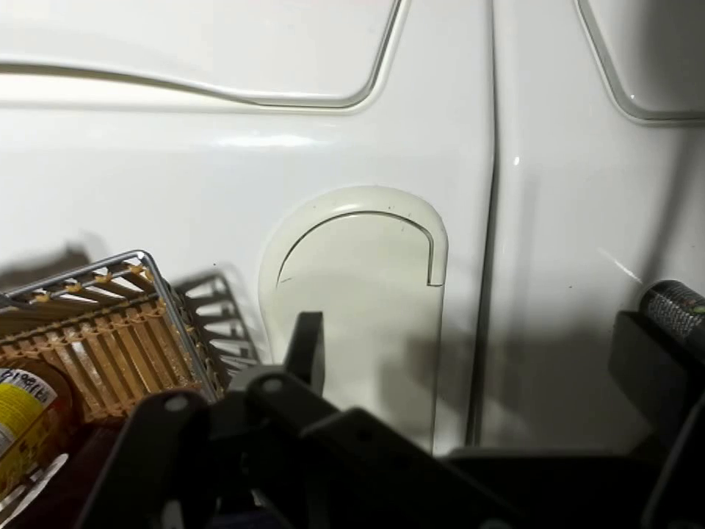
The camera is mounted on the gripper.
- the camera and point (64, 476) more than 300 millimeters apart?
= Yes
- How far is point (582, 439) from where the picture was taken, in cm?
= 44.7
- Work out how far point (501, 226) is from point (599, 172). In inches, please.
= 3.0
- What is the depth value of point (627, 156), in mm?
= 373
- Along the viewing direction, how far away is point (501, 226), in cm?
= 39.1
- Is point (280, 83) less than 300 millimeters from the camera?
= No
